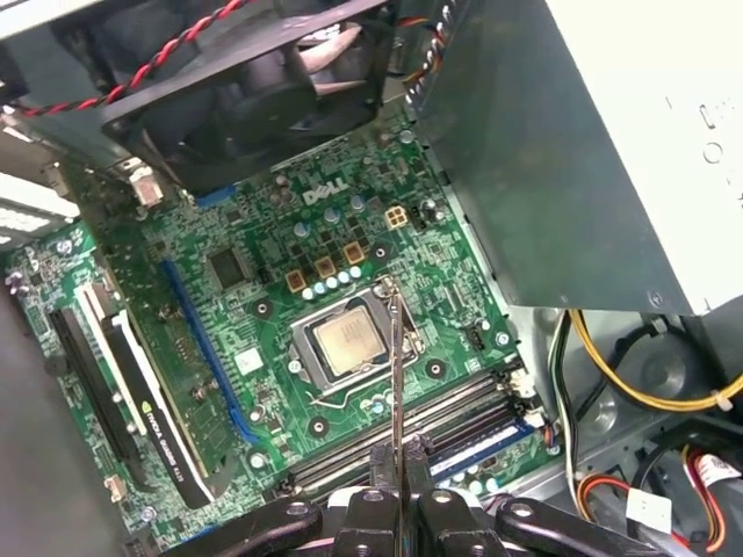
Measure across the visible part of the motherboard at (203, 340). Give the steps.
True span ≈ 25.1 cm
Opposite edges: (47, 367), (490, 291)
Apparent span = √((490 − 47)² + (367 − 291)²) = 449 px
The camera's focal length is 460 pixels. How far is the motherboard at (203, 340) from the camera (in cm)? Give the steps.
Distance = focal length × true span ÷ apparent span = 460 × 25.1 ÷ 449 = 25.7 cm
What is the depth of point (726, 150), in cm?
13.4
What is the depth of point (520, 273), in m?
0.244
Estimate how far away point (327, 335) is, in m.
0.259
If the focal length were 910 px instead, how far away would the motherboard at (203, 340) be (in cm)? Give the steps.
Distance = focal length × true span ÷ apparent span = 910 × 25.1 ÷ 449 = 50.9 cm
